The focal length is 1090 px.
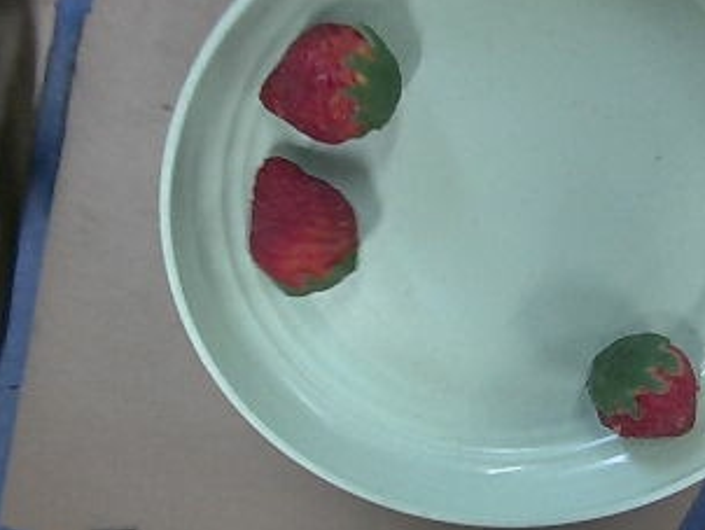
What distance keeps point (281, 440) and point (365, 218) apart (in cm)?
7.4

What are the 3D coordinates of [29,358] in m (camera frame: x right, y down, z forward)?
(-0.107, 0.031, 0.364)

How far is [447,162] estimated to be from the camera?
0.31m

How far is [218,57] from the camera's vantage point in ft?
0.93

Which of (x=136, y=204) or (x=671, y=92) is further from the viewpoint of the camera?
(x=136, y=204)

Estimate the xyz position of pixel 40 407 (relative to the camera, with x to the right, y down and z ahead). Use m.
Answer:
(-0.106, 0.048, 0.374)

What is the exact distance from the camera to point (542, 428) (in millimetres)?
348

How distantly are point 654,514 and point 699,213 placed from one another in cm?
11.8

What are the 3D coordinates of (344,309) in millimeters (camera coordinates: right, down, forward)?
(-2, 14, 338)

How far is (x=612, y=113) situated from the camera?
0.30 meters

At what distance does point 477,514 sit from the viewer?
0.35 metres

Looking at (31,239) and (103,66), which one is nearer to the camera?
(103,66)

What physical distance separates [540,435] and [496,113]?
0.11m

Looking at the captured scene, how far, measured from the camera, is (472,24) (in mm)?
293

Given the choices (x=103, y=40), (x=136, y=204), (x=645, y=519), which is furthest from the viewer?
(x=645, y=519)

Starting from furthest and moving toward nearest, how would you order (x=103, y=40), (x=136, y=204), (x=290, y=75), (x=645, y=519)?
1. (x=645, y=519)
2. (x=136, y=204)
3. (x=103, y=40)
4. (x=290, y=75)

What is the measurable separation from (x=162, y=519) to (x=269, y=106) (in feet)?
0.56

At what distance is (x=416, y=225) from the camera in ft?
1.06

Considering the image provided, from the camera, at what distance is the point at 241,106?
0.981 feet

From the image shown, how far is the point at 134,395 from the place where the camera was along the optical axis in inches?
14.47

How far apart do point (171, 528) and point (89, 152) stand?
145mm

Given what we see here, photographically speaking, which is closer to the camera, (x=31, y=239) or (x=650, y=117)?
(x=650, y=117)

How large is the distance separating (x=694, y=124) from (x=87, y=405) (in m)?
0.21
